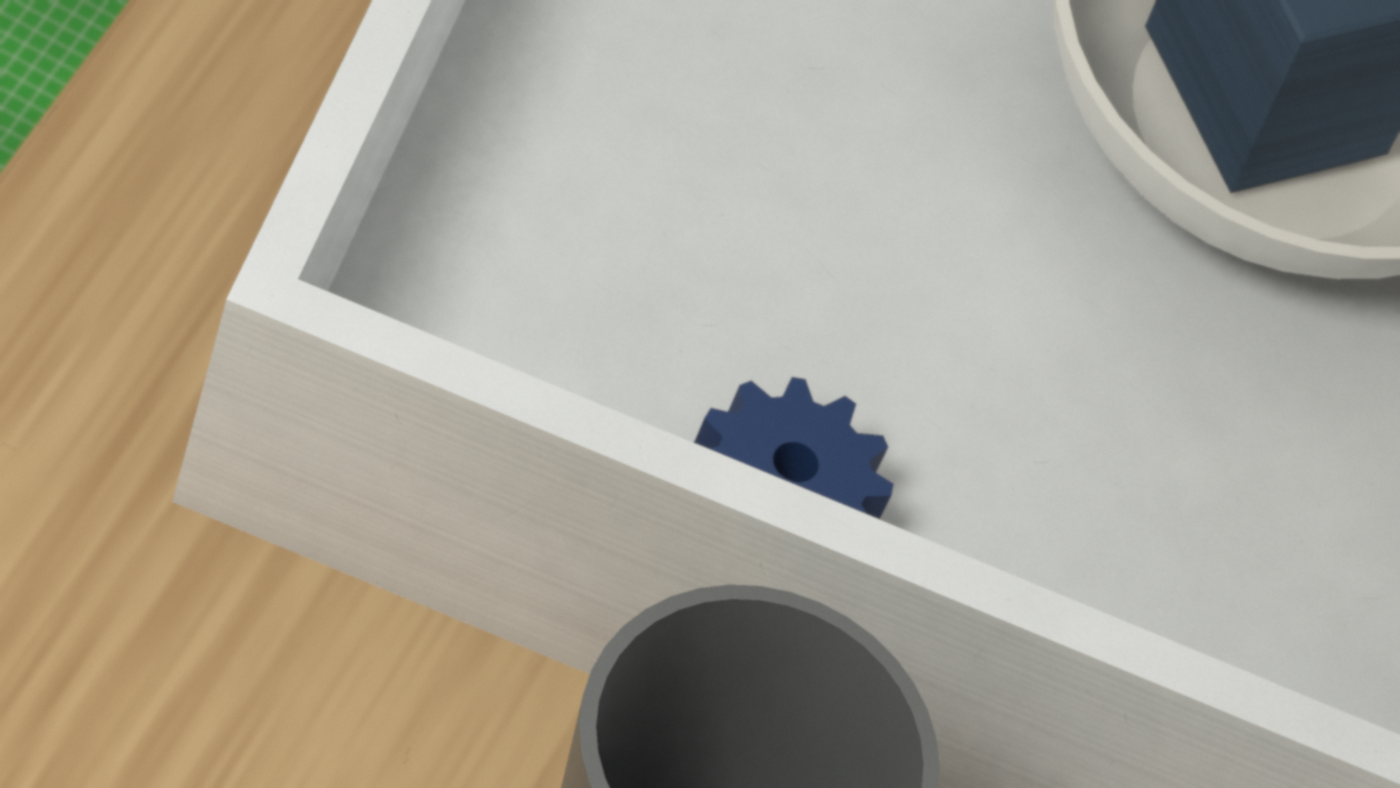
**Compute the depth of pixel x=1250, y=160 in camera coordinates. Roughly is fine.**
1.09 meters

**Let me know the depth of pixel x=670, y=202. Roughly is fine.**
1.07 meters

**Determine whether pixel x=1155, y=531 is located at a distance greater than 0.5 meters from the camera.**
Yep

**Tell me how far into the scene pixel x=1114, y=709 sits, measured from the camera. Roughly is fine.**
0.96 meters

**What's the depth of pixel x=1179, y=53 in this frame? Roughly is fine.**
1.11 meters

**In this photo, does pixel x=1337, y=521 lie less than 0.6 meters from the point the shot was taken from?**
Nope

**What depth does the camera see pixel x=1225, y=46 at? Roughly is fine.**
1.09 meters

**What's the as-the-crow-flies distance from pixel x=670, y=202 to pixel x=1337, y=521? Roughly is fine.**
0.16 meters

